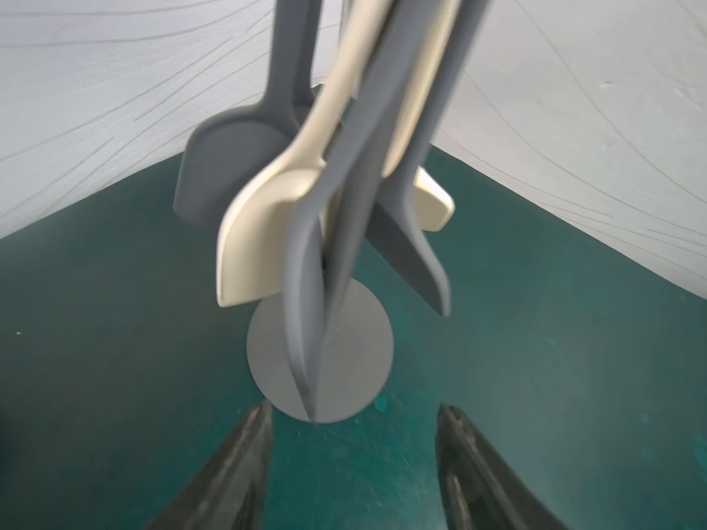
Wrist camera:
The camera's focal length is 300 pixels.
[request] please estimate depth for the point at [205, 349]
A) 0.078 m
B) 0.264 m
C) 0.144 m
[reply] B)
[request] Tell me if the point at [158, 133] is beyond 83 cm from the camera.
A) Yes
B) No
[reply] B)
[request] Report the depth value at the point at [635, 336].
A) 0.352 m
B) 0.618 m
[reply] A)
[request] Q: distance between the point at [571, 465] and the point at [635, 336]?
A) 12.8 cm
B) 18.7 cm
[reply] B)
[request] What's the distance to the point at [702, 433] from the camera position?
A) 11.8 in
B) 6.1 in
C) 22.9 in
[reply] A)
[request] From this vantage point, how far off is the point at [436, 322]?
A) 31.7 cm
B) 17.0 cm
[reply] A)
